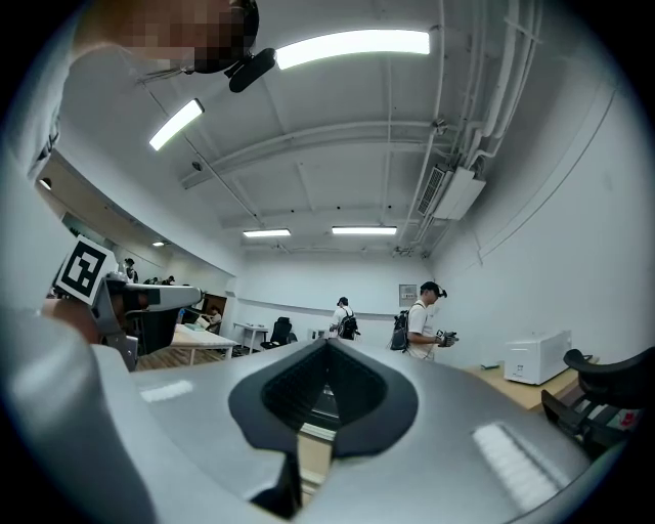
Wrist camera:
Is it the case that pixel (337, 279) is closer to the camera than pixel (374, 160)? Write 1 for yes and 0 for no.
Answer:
0
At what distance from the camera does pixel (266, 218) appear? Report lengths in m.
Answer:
3.75
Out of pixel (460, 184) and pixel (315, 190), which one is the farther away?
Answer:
pixel (315, 190)
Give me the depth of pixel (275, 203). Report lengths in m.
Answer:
3.28
